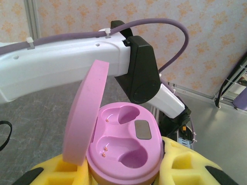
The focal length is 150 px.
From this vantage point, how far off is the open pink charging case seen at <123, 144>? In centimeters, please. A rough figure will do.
Approximately 8 cm
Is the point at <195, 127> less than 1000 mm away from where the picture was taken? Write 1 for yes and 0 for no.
1
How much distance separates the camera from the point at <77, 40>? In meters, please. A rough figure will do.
Approximately 0.20 m
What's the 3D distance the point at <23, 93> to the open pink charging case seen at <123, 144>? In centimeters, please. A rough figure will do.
Approximately 16 cm
